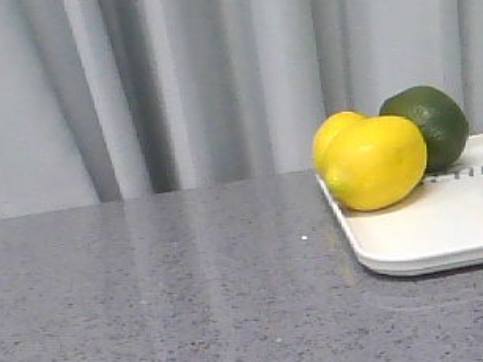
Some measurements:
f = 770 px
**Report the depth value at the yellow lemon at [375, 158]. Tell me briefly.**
I'd estimate 52.3 cm.

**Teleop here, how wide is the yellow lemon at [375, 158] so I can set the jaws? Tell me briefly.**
That'd be about 7.4 cm.

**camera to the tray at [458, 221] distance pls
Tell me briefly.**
It's about 50.4 cm away.

